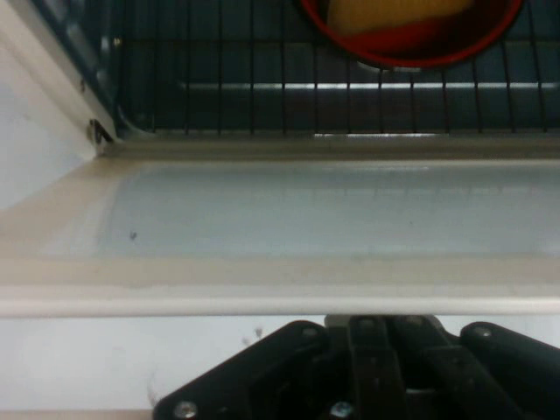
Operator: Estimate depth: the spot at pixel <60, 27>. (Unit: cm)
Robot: Its depth is about 26.9 cm.
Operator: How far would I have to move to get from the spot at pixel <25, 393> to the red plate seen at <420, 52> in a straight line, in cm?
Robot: About 37.1 cm apart.
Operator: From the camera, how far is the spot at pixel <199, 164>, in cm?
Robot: Depth: 37.3 cm.
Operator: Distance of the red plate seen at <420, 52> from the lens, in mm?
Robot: Roughly 380 mm from the viewpoint.
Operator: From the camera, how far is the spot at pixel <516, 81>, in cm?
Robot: It's roughly 38.7 cm from the lens.
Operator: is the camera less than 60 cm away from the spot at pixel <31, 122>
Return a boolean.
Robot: true
